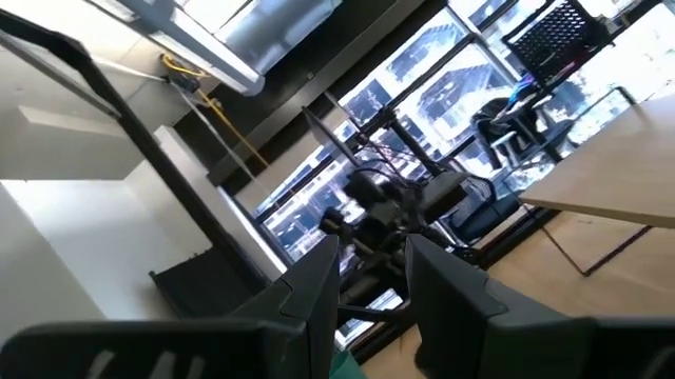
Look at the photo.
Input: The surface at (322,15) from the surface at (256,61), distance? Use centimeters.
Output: About 83.2 centimeters.
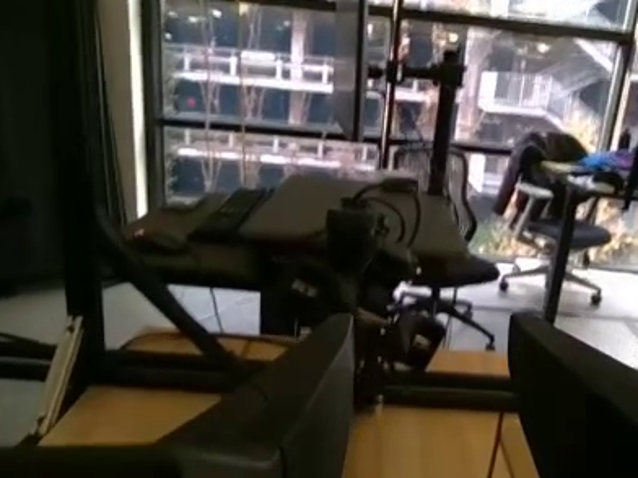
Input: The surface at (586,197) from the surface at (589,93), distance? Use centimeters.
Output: About 167.1 centimeters.
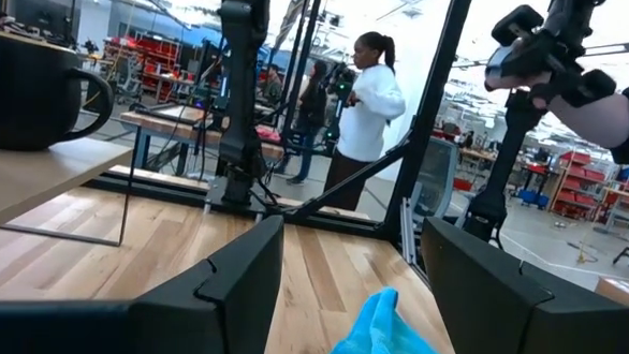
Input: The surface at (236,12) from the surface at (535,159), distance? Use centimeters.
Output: About 500.4 centimeters.
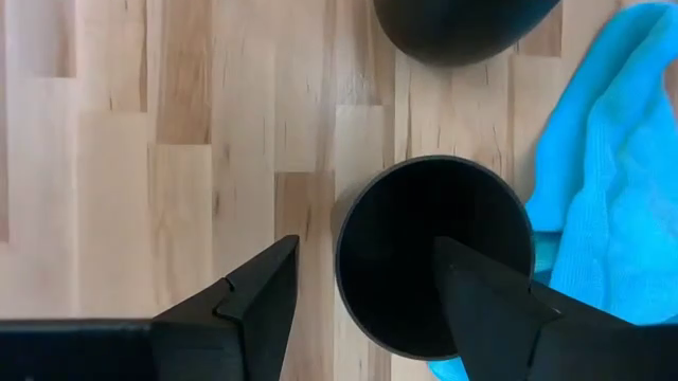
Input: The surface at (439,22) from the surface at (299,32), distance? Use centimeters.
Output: About 11.0 centimeters.
